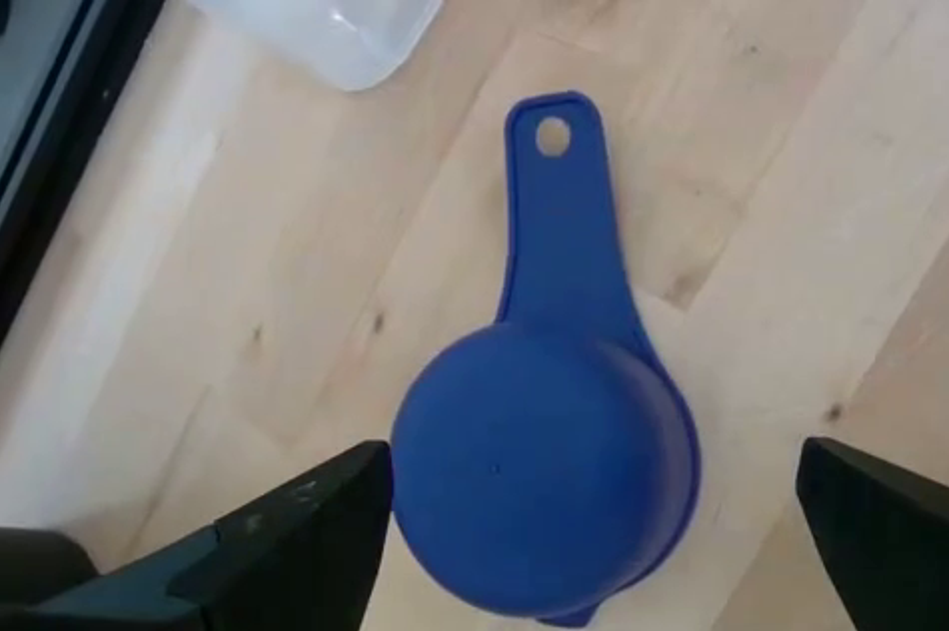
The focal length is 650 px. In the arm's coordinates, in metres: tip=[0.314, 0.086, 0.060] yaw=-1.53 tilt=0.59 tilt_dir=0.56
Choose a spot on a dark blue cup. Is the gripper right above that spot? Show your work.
Dark blue cup: pixel (544, 470)
Going straight down, the gripper lands at: (637, 475)
Offset right in the image ≈ -0.020 m
Offset up in the image ≈ 0.002 m
Image right, in the arm's axes = (cos(yaw), sin(yaw)) = (cos(-1.53), sin(-1.53)) = (0.041, -0.999)
Image up, in the arm's axes = (-sin(yaw), cos(yaw)) = (0.999, 0.041)
Move = offset right · image right + offset up · image up = -0.020 · (0.041, -0.999) + 0.002 · (0.999, 0.041) = (0.001, 0.020) m
Target = tip + move = (0.314, 0.086) + (0.001, 0.020) = (0.315, 0.106) m
Length of the move = √(0.001² + 0.020²) = 0.02002 m
Lined up (within 0.02 m)? 0.02002 ≥ 0.02, so no
